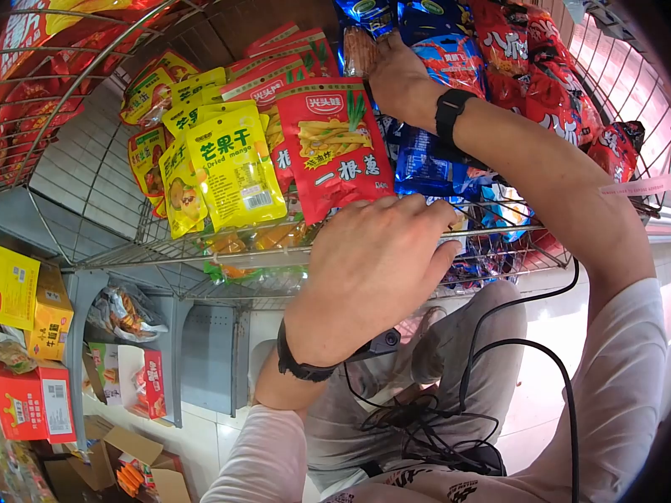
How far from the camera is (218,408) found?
86.3cm

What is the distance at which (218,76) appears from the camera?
1.213 feet

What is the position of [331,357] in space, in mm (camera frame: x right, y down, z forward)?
(-2, 71, 165)

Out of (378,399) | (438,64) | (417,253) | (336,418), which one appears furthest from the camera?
(378,399)

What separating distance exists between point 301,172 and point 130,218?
42.8cm

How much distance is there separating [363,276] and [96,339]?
1.044 m

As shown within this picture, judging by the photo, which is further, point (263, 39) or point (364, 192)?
point (263, 39)

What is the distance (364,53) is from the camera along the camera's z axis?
0.350 meters

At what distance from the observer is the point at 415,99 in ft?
0.726

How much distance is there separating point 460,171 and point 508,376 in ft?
1.155

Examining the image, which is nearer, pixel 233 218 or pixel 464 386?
pixel 464 386

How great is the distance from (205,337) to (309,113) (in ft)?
3.038

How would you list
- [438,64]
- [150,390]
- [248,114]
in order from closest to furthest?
[438,64]
[248,114]
[150,390]

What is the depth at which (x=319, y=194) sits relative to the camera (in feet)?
1.033

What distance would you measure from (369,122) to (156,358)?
758 mm

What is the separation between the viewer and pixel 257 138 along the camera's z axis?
329 mm

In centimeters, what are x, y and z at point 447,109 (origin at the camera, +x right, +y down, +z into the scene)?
(11.0, -13.4, 20.2)

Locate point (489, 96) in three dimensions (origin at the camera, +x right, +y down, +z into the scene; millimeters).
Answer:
(219, -212, 263)

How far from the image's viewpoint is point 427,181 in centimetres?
32.1

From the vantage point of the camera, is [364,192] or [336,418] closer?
[364,192]

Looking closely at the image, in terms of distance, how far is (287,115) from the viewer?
1.095 ft

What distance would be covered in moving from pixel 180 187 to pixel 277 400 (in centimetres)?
35.5

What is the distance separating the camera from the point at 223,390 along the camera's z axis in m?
0.869
